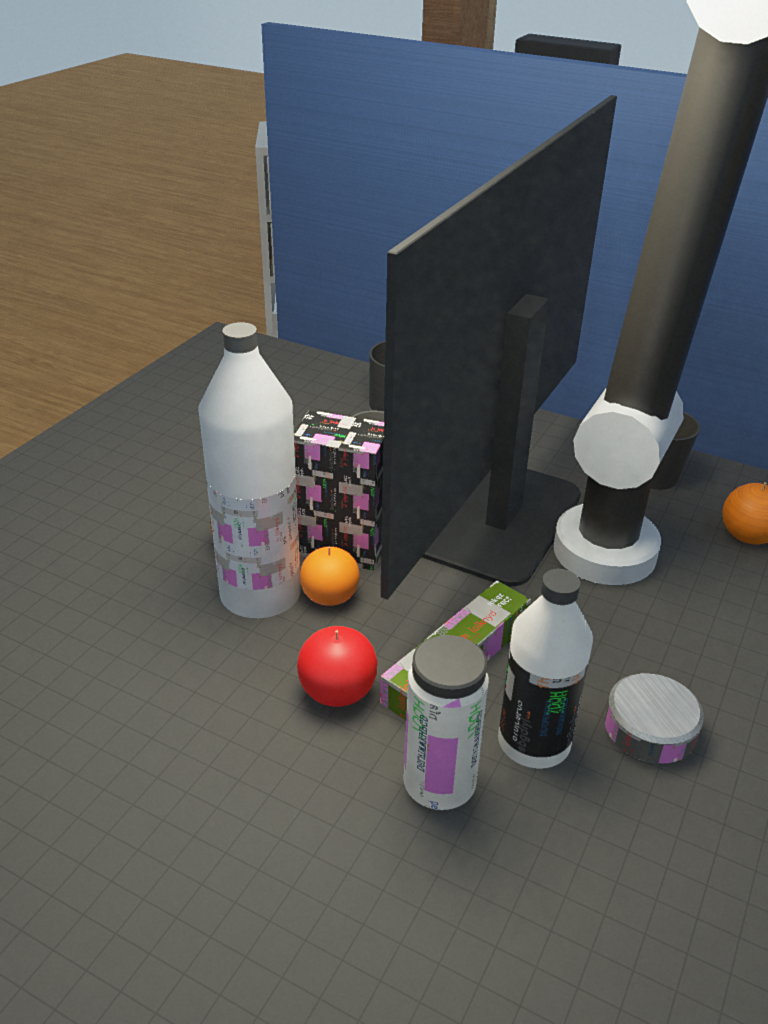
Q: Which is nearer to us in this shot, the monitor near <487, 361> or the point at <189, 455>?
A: The monitor near <487, 361>
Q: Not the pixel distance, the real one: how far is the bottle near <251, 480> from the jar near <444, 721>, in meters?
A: 0.302 m
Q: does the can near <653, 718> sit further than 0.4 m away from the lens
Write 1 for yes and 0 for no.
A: 1
